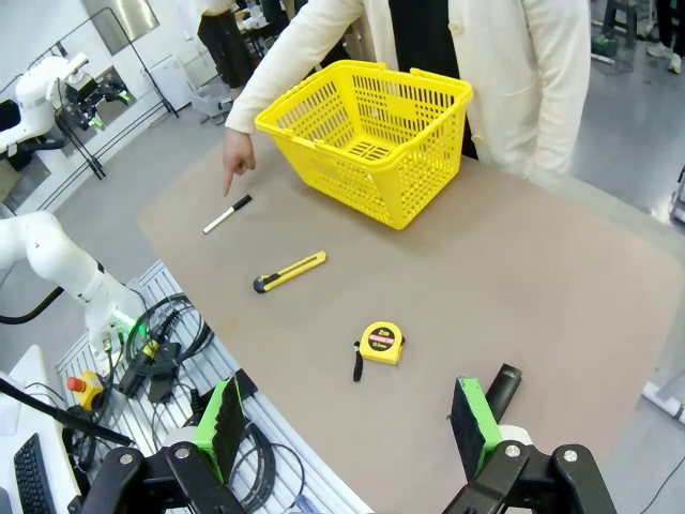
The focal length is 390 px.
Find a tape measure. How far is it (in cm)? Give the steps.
Position in the image: (381, 342)
Opposite edges: (357, 356), (403, 335)
Apparent span = √((403 − 357)² + (356 − 335)²) = 51 px
Physical span ≈ 7.3 cm
Distance from the camera = focal length × physical span / apparent span = 390 × 7.3 / 51 = 55.8 cm
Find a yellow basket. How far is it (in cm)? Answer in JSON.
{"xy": [371, 134], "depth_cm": 85.6}
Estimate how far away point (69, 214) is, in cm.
340.3
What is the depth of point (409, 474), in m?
0.441
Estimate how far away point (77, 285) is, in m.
0.769
